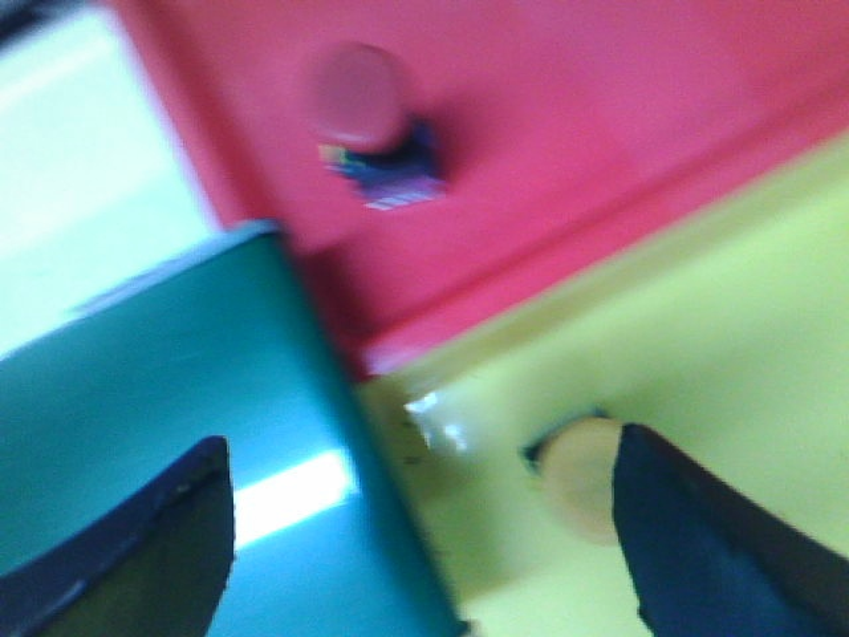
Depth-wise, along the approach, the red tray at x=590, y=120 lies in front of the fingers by 20 cm.
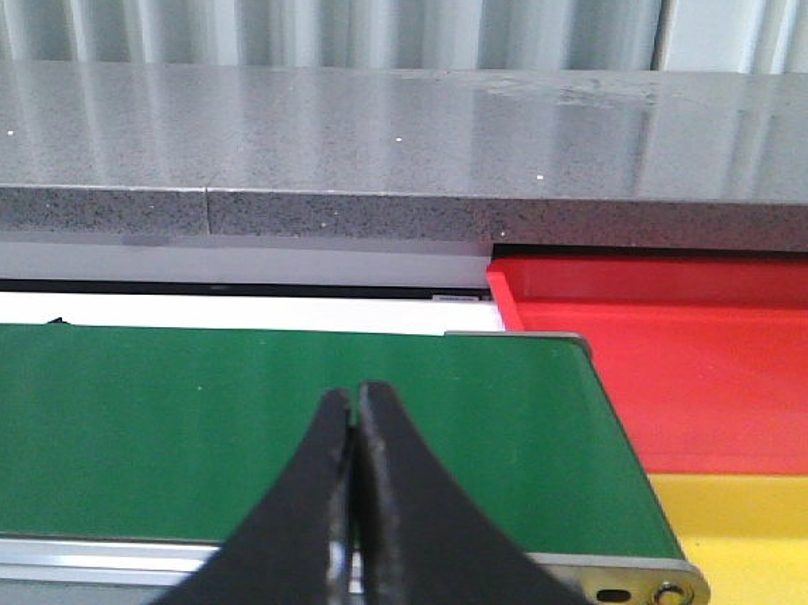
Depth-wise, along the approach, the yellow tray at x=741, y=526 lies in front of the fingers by 17 cm.
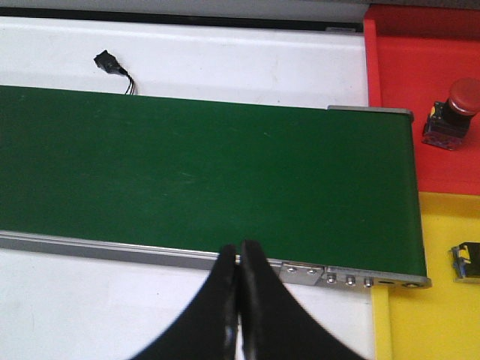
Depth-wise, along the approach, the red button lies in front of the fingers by 25 cm.
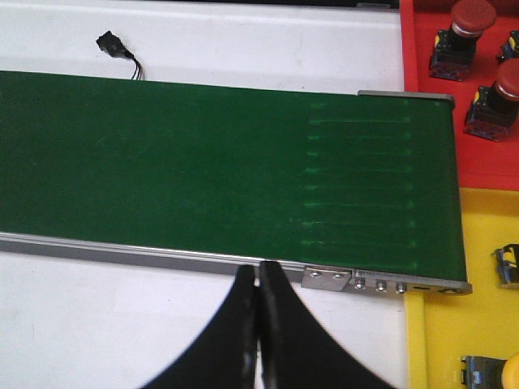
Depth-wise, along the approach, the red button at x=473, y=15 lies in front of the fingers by 29 cm.
